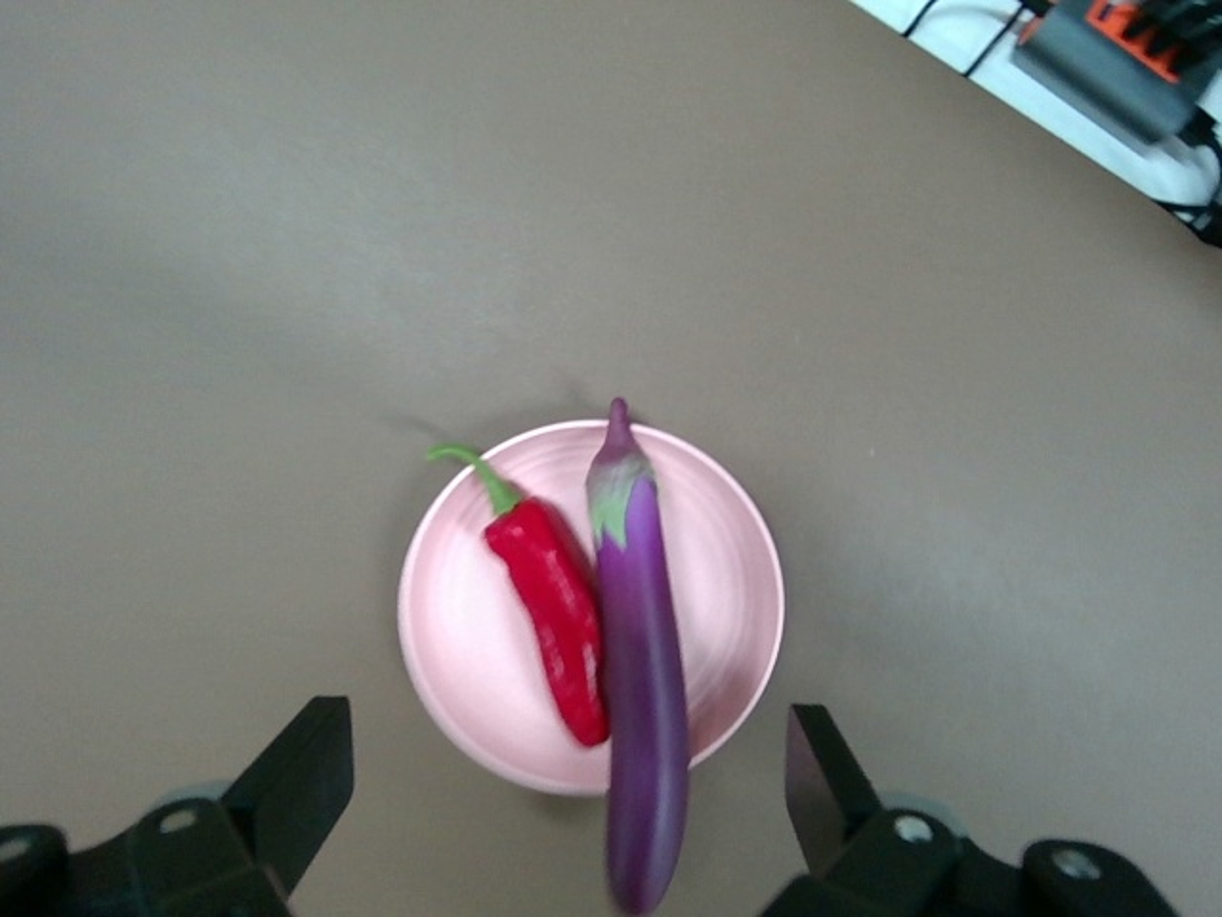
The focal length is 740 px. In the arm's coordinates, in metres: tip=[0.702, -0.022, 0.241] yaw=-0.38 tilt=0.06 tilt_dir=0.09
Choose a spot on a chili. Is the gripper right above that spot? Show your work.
Chili: pixel (527, 533)
Going straight down, the gripper lands at: (574, 567)
Gap right in the image ≈ -0.022 m
Gap up in the image ≈ 0.018 m
Image right, in the arm's axes = (cos(yaw), sin(yaw)) = (cos(-0.38), sin(-0.38)) = (0.929, -0.371)
Image up, in the arm's axes = (-sin(yaw), cos(yaw)) = (0.371, 0.929)
Move = gap right × image right + gap up × image up = -0.022 × (0.929, -0.371) + 0.018 × (0.371, 0.929) = (-0.014, 0.025) m
Goal = tip + move = (0.702, -0.022) + (-0.014, 0.025) = (0.688, 0.003) m
Distance to move = √((-0.014)² + 0.025²) = 0.029 m
Lined up (within 0.02 m)? 0.029 ≥ 0.02, so no
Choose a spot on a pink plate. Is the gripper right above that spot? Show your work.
Pink plate: pixel (464, 625)
Going straight down, the gripper lands at: (574, 567)
Gap right in the image ≈ -0.060 m
Gap up in the image ≈ -0.036 m
Image right, in the arm's axes = (cos(yaw), sin(yaw)) = (cos(-0.38), sin(-0.38)) = (0.929, -0.371)
Image up, in the arm's axes = (-sin(yaw), cos(yaw)) = (0.371, 0.929)
Move = gap right × image right + gap up × image up = -0.060 × (0.929, -0.371) + (-0.036) × (0.371, 0.929) = (-0.069, -0.011) m
Goal = tip + move = (0.702, -0.022) + (-0.069, -0.011) = (0.633, -0.033) m
Distance to move = √((-0.069)² + (-0.011)²) = 0.070 m
Lined up (within 0.02 m)? 0.070 ≥ 0.02, so no
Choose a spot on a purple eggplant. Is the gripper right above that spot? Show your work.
Purple eggplant: pixel (642, 667)
Going straight down, the gripper lands at: (574, 567)
Gap right in the image ≈ 0.030 m
Gap up in the image ≈ -0.044 m
Image right, in the arm's axes = (cos(yaw), sin(yaw)) = (cos(-0.38), sin(-0.38)) = (0.929, -0.371)
Image up, in the arm's axes = (-sin(yaw), cos(yaw)) = (0.371, 0.929)
Move = gap right × image right + gap up × image up = 0.030 × (0.929, -0.371) + (-0.044) × (0.371, 0.929) = (0.012, -0.052) m
Goal = tip + move = (0.702, -0.022) + (0.012, -0.052) = (0.714, -0.074) m
Distance to move = √(0.012² + (-0.052)²) = 0.053 m
Lined up (within 0.02 m)? 0.053 ≥ 0.02, so no
